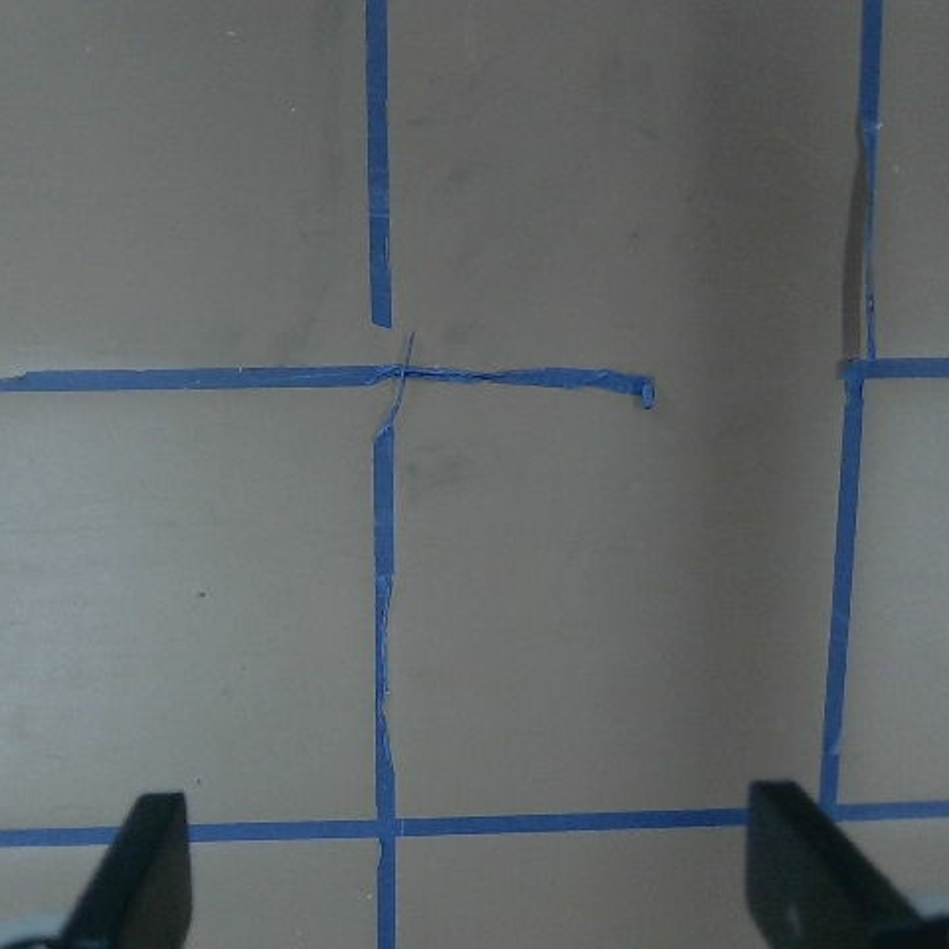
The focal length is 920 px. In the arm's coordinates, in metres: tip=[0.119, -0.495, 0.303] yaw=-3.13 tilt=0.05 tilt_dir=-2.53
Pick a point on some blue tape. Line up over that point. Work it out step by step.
Blue tape: at (853, 416)
Where the gripper would land: (399, 546)
Offset right in the image ≈ 0.231 m
Offset up in the image ≈ 0.059 m
Image right, in the arm's axes = (cos(yaw), sin(yaw)) = (cos(-3.13), sin(-3.13)) = (-1.000, -0.012)
Image up, in the arm's axes = (-sin(yaw), cos(yaw)) = (0.012, -1.000)
Move = offset right · image right + offset up · image up = 0.231 · (-1.000, -0.012) + 0.059 · (0.012, -1.000) = (-0.230, -0.062) m
Target = tip + move = (0.119, -0.495) + (-0.230, -0.062) = (-0.111, -0.557) m
Length of the move = √((-0.230)² + (-0.062)²) = 0.238 m
Already lined up (within 0.02 m)? 0.238 ≥ 0.02, so no
